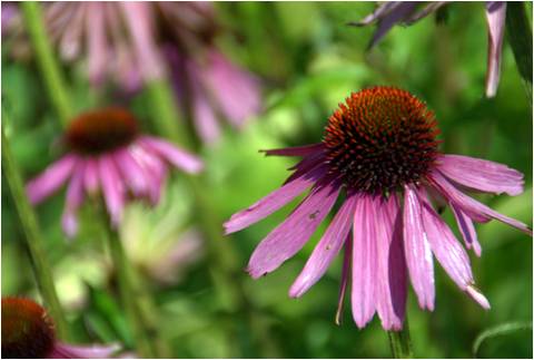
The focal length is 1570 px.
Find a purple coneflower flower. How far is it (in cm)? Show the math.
Location: (381, 205)
Endpoints: (227, 232), (521, 174)
Size in pixels = √((521 − 227)² + (232 − 174)²) = 300 px
Actual size ≈ 8.5 cm
Depth = focal length × actual size / size in pixels = 1570 × 8.5 / 300 = 44.5 cm
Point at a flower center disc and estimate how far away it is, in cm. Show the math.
Location: (381, 139)
Endpoints: (327, 154), (436, 124)
Size in pixels = √((436 − 327)² + (154 − 124)²) = 113 px
Actual size ≈ 3.3 cm
Depth = focal length × actual size / size in pixels = 1570 × 3.3 / 113 = 45.8 cm
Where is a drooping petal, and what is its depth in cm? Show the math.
Location: (389, 264)
Endpoints: (389, 196), (392, 329)
Size in pixels = √((392 − 389)² + (329 − 196)²) = 133 px
Actual size ≈ 3.6 cm
Depth = focal length × actual size / size in pixels = 1570 × 3.6 / 133 = 42.5 cm
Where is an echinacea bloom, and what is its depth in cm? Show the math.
Location: (109, 165)
Endpoints: (27, 185), (198, 158)
Size in pixels = √((198 − 27)² + (185 − 158)²) = 173 px
Actual size ≈ 7.7 cm
Depth = focal length × actual size / size in pixels = 1570 × 7.7 / 173 = 69.9 cm
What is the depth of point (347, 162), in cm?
45.9
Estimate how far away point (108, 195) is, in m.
0.66
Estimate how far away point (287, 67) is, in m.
0.81
